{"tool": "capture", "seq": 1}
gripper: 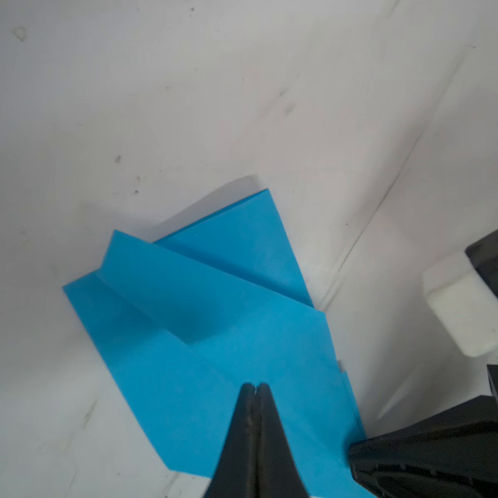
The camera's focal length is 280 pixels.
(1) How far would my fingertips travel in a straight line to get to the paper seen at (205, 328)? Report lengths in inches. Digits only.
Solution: 1.7
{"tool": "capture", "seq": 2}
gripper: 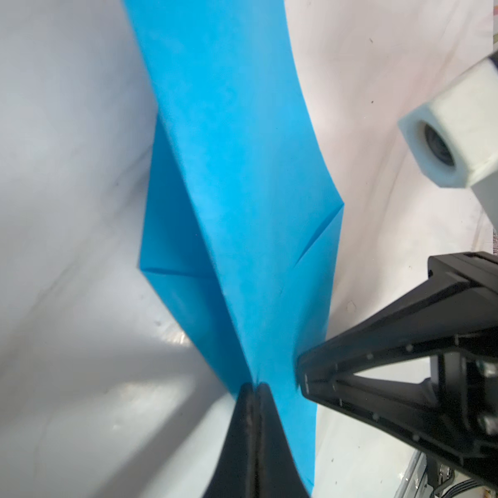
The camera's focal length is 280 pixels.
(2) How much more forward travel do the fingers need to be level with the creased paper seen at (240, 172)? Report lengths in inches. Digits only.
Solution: 0.9
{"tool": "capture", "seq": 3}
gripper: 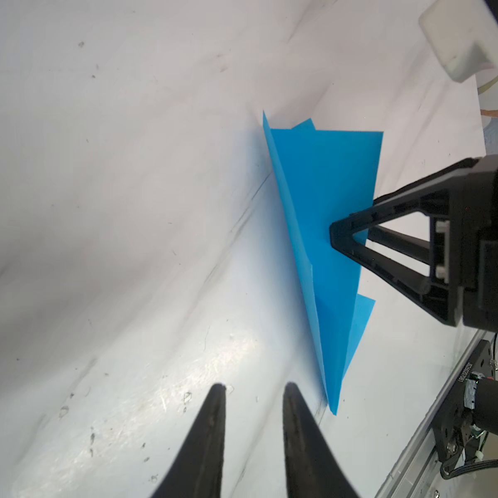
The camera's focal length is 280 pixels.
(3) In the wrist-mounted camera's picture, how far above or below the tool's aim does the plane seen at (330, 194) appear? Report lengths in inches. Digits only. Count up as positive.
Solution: 1.3
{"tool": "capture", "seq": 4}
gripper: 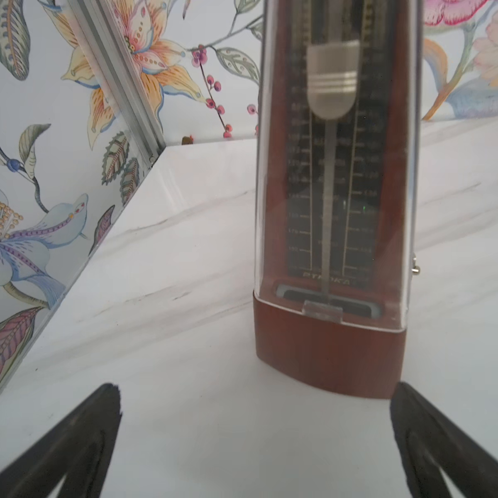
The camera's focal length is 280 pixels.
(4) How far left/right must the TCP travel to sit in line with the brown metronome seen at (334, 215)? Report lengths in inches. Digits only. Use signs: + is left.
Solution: -1.4
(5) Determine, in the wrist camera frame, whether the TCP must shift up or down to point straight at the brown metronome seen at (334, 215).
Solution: up
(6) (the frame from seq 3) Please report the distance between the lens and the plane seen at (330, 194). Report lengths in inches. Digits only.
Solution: 7.1
